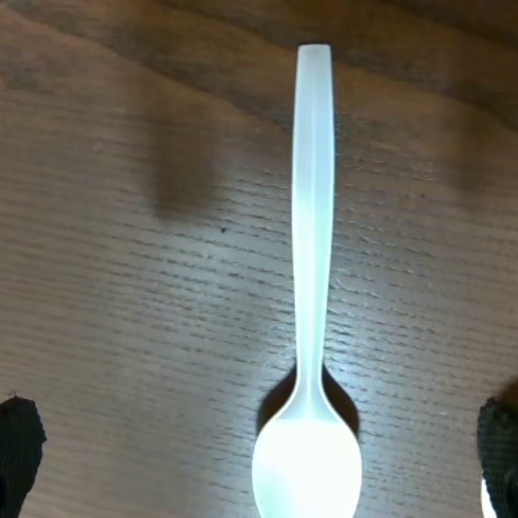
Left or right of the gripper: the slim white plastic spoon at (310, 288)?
right
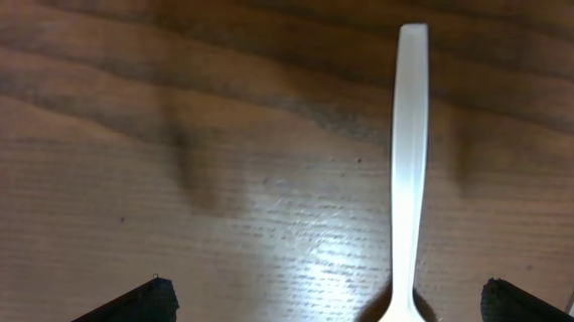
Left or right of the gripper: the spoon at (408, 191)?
right
